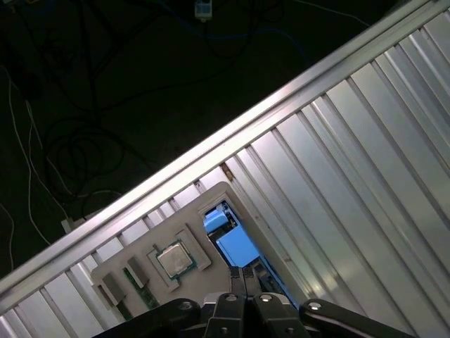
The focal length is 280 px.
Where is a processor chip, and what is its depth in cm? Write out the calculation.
Pixel: (176, 260)
Endpoints: (167, 248), (183, 272)
Apparent size = √((183 - 167)² + (272 - 248)²) = 29 px
True size ≈ 3.5 cm
Depth = focal length · true size / apparent size = 280 · 3.5 / 29 = 33.8 cm
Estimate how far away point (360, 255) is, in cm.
35.8
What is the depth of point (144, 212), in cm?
35.3
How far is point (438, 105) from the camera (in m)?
0.362
